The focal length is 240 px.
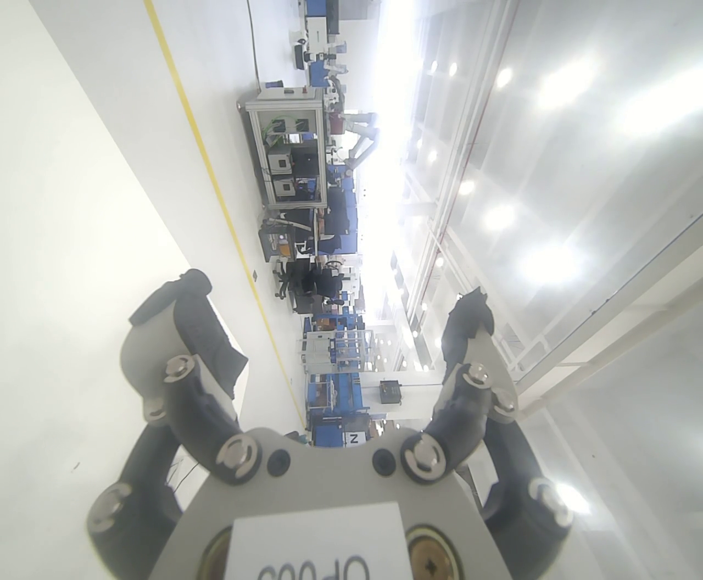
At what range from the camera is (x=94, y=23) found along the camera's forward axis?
109.9cm

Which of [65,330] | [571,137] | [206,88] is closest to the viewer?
[65,330]

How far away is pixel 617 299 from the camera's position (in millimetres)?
2828

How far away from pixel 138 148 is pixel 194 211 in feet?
1.700

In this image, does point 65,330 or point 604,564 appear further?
point 604,564

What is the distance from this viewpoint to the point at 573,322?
352.9 centimetres

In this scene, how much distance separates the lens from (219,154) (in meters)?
2.188

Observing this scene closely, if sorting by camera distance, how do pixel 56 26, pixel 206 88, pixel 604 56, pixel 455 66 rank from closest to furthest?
pixel 56 26 → pixel 206 88 → pixel 604 56 → pixel 455 66

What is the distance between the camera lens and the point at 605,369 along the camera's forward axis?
135.38 inches

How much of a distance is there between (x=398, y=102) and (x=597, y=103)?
12.693 feet

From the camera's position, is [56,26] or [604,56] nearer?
[56,26]

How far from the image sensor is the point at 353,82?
519.9 centimetres

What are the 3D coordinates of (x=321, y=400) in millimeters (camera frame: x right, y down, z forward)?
(-397, 2694, 5880)

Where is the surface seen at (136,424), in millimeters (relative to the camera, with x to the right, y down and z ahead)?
(-336, 228, 408)

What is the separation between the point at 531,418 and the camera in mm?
4554

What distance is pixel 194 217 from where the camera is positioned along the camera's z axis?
180.8 centimetres

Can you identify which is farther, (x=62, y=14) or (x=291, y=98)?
(x=291, y=98)

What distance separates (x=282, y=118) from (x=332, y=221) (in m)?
1.371

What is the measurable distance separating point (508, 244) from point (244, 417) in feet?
15.935

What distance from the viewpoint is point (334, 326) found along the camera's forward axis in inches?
249.49

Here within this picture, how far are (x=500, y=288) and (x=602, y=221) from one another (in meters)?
1.933

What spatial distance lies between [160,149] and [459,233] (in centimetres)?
560.3

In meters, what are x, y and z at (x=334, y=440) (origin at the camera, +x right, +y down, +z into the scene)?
(-0.075, 3.460, 5.548)
